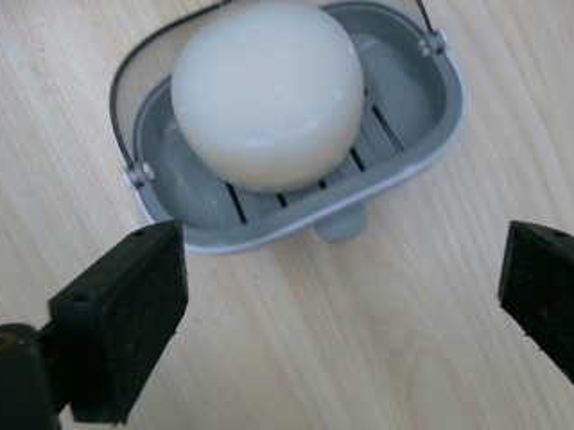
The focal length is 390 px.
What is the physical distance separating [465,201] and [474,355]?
0.277ft

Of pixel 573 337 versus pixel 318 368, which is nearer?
pixel 573 337

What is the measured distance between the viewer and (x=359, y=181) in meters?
0.148

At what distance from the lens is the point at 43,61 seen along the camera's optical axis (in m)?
0.189

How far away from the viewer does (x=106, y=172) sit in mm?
193

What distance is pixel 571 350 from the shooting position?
7.2cm

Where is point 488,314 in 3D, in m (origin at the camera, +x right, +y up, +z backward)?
(0.109, -0.054, -0.204)

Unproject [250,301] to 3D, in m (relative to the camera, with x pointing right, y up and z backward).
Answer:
(-0.018, -0.044, -0.200)

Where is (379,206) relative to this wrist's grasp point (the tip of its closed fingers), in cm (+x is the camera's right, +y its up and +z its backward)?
(3.2, 1.1, -8.6)

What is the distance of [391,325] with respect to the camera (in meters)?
0.203

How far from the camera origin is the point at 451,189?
0.198 metres

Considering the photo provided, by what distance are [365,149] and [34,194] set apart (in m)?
0.160

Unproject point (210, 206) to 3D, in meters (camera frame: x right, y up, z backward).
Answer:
(-0.034, 0.004, -0.180)

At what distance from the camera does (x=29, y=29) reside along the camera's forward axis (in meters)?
0.188

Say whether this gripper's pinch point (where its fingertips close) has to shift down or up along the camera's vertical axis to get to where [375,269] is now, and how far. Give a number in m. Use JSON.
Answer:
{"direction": "down", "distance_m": 0.022}

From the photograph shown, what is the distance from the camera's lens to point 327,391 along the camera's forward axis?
0.205m

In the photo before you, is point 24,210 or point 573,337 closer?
point 573,337

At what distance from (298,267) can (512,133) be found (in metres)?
0.131

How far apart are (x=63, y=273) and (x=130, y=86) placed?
9.7cm

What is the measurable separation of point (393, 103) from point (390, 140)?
18mm

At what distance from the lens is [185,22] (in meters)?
0.187

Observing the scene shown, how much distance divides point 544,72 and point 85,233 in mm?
246

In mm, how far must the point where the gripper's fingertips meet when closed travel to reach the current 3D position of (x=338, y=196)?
39

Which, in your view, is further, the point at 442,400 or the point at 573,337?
the point at 442,400

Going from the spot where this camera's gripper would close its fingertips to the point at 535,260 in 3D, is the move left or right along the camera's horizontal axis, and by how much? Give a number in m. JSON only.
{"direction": "right", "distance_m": 0.038}
